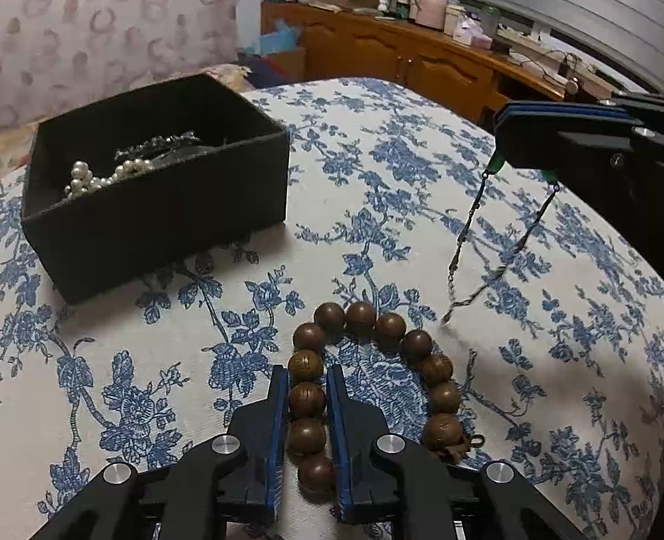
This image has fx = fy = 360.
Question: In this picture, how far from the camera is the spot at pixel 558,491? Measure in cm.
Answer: Approx. 11.0 cm.

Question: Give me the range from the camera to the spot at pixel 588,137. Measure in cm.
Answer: Approx. 8.0 cm.

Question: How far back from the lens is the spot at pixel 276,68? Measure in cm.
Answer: Approx. 122.5 cm.

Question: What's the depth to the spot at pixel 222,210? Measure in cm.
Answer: Approx. 16.5 cm.

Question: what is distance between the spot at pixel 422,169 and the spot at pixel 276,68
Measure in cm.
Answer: Approx. 123.0 cm.

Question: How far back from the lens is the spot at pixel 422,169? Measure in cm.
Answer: Approx. 26.4 cm.

